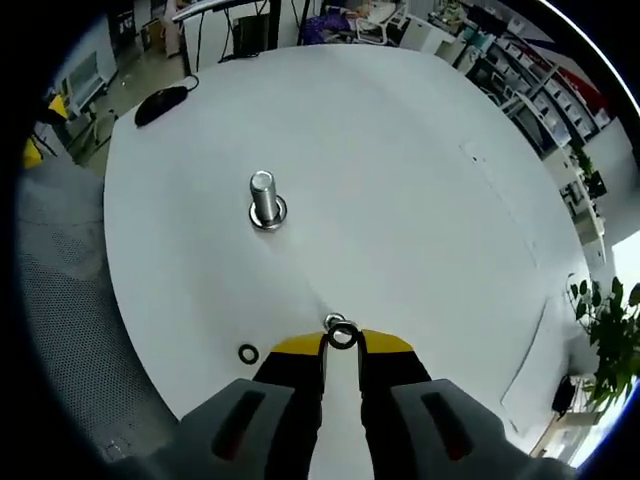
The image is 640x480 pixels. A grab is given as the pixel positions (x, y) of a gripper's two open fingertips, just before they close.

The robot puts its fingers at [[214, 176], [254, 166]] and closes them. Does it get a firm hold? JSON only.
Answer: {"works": false, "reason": "misses"}

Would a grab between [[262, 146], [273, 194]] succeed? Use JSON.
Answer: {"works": false, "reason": "finger_hits_object"}

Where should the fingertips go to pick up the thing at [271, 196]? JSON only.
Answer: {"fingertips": [[243, 206], [288, 197]]}

